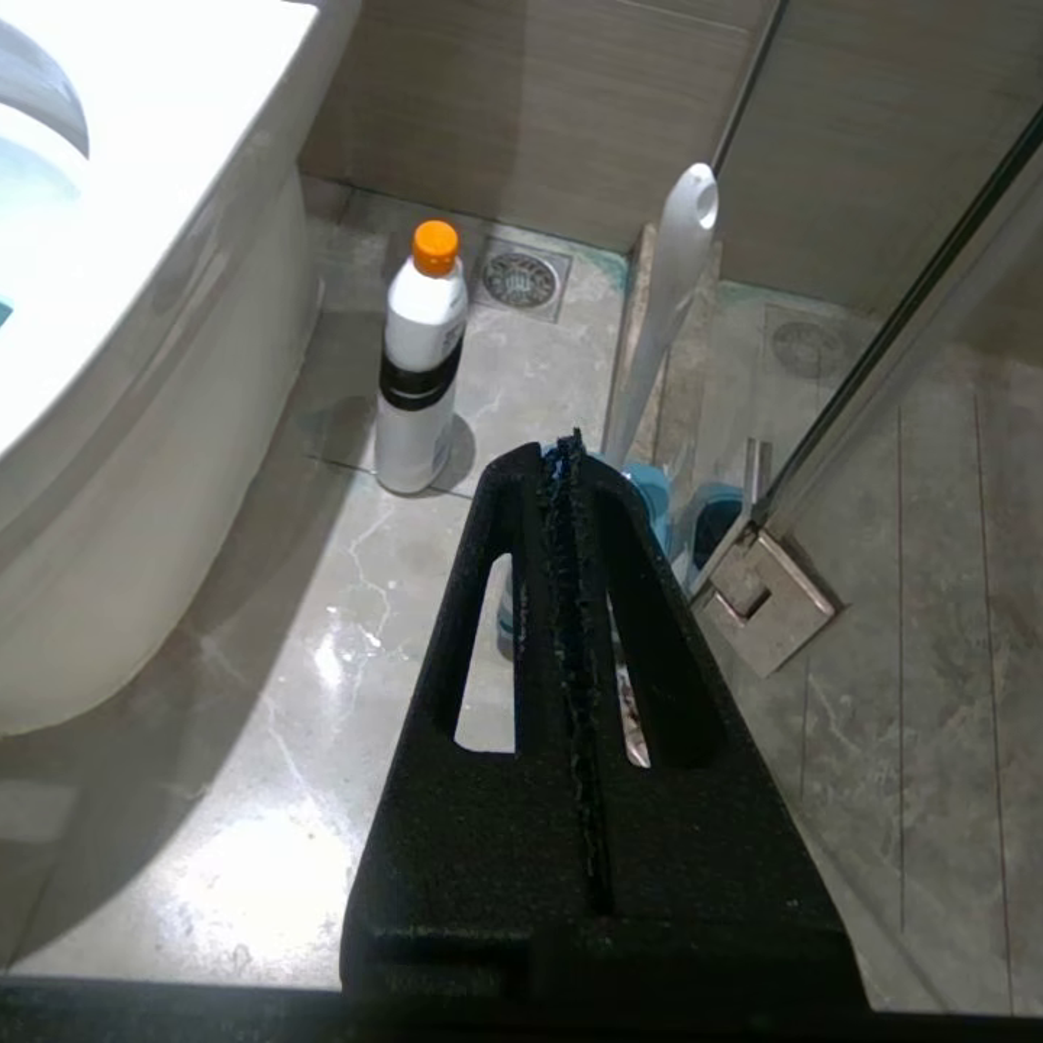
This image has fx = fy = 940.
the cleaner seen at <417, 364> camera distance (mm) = 702
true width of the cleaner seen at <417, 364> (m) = 0.06
